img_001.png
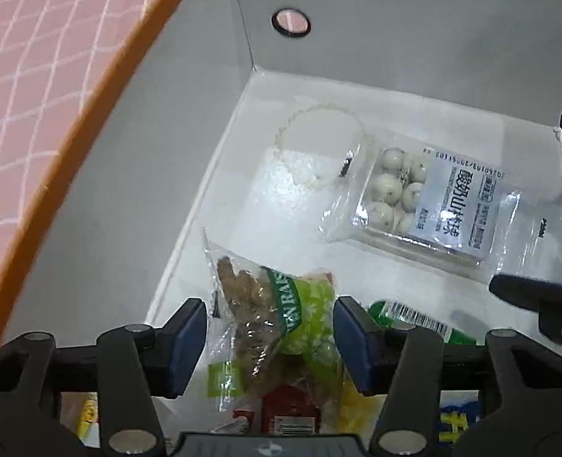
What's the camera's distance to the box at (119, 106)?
About 16.0 cm from the camera.
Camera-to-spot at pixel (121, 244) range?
The depth is 18.7 cm.
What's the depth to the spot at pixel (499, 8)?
18.8 cm, roughly.
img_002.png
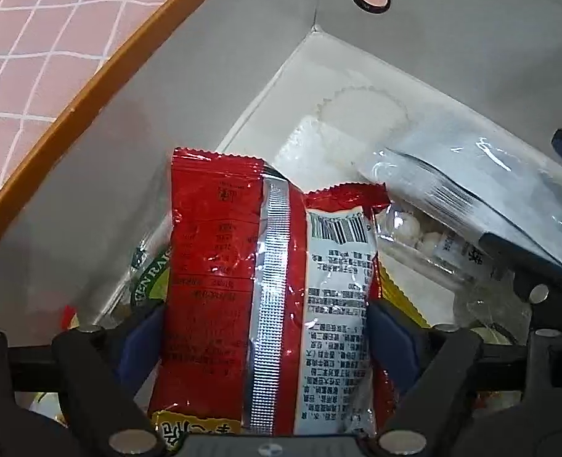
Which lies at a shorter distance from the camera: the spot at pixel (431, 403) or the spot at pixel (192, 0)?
I'd say the spot at pixel (431, 403).
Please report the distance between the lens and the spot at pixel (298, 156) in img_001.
Close to 25.8 cm.
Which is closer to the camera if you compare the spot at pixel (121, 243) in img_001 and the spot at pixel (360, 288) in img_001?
The spot at pixel (121, 243) in img_001, I think.
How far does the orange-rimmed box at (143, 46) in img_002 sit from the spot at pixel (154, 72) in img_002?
I get 1.3 cm.
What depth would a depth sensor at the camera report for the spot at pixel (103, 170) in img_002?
Its depth is about 14.0 cm.
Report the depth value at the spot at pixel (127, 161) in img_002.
I'd estimate 15.2 cm.
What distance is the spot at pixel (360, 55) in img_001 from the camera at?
Depth: 25.2 cm.
